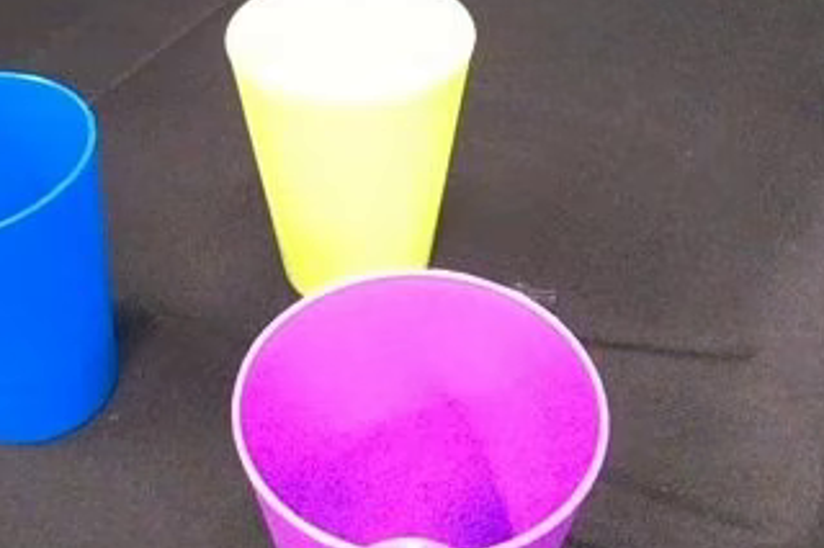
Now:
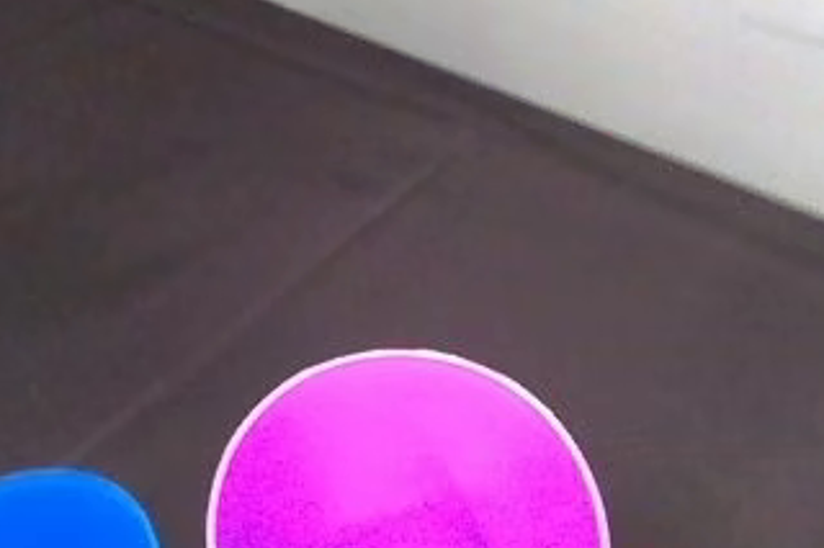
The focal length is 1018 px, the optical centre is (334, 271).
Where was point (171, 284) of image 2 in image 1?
[88, 21]
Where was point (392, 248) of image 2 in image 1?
out of view
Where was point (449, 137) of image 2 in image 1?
out of view
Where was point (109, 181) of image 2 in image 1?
out of view
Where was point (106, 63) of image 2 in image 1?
out of view
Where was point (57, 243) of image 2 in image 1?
out of view
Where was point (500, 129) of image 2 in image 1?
out of view
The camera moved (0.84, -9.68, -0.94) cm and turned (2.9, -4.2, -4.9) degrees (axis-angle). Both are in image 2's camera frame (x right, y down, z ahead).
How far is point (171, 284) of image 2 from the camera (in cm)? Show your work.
Match in image 1: (88, 21)
Lens distortion: small
With the camera's turn undone = (88, 21) rotated by (-2.9, 4.2, 4.9) degrees = (187, 62)
Disparity in y = 62 - 284 = -222 px
Pixels from centre = 62 - 271 = -209 px
Depth = (focal length * move down - pixels from centre * move ahead) / disparity = (1018 * (-9.68) - (-209) * (-0.94)) / (-222) = (-9854.24 - 196.46) / (-222) = -10050.7 / (-222) = 45.3 cm
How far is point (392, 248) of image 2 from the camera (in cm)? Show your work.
Match in image 1: out of view, so can't triangulate
Depth ~ 46.5 cm
